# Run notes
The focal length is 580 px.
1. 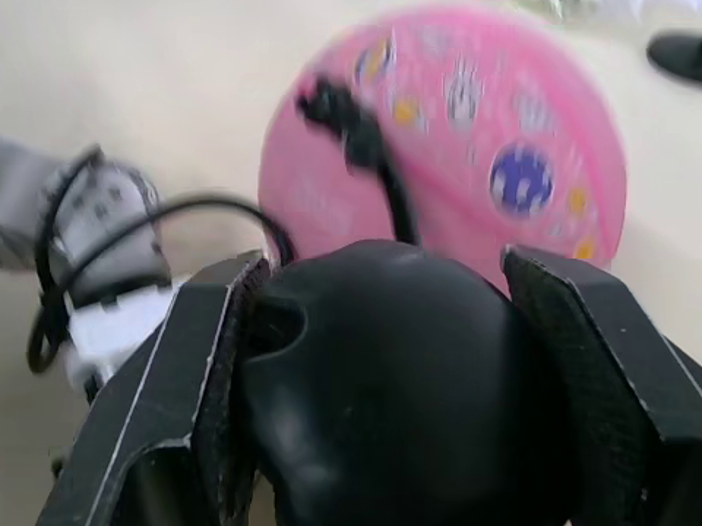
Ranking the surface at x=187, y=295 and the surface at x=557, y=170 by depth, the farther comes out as the surface at x=557, y=170.
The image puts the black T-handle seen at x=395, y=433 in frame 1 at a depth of 2.6 inches.
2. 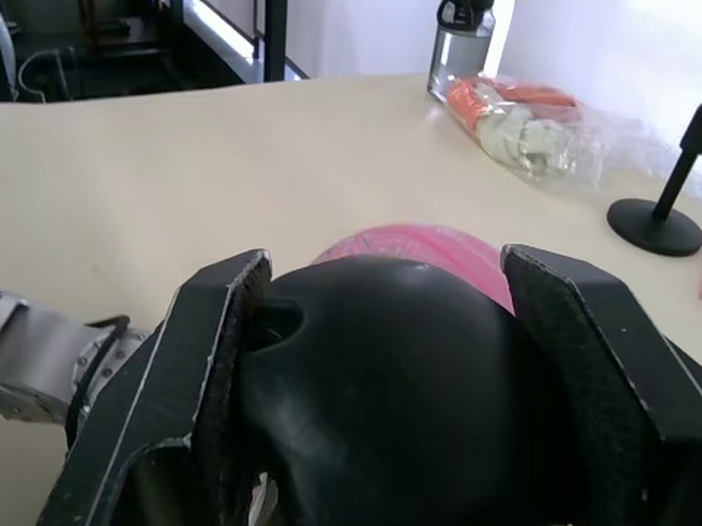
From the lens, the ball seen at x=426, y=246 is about 11.8 inches away.
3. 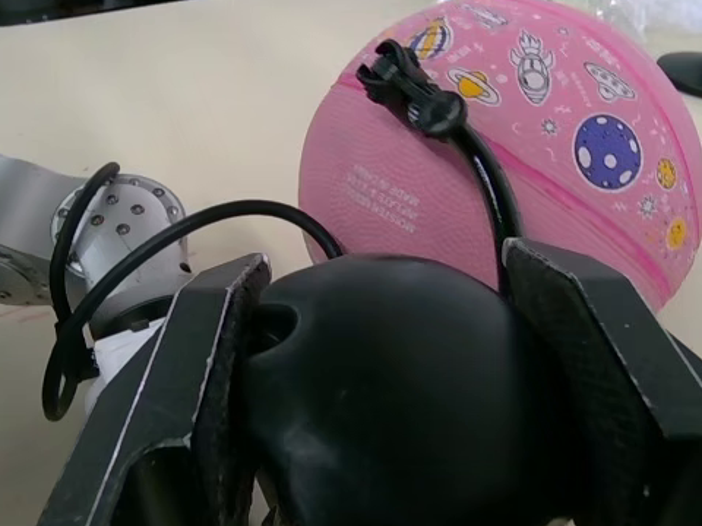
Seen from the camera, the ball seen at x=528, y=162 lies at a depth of 7.1 inches.
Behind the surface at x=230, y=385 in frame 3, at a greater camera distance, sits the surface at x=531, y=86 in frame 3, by 4.5 inches.
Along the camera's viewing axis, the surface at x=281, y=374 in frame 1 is 2.7 inches out.
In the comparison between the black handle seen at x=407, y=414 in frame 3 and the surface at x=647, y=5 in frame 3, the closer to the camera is the black handle seen at x=407, y=414 in frame 3.
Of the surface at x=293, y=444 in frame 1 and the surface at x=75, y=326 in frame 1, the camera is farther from the surface at x=75, y=326 in frame 1.
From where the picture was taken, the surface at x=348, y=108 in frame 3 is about 8.2 inches away.
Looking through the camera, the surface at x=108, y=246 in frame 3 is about 9.1 inches away.
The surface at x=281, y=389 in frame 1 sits 2.7 inches from the camera.
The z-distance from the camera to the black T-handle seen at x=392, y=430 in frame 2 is 2.6 inches.
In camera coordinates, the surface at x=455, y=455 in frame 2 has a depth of 2.6 inches.
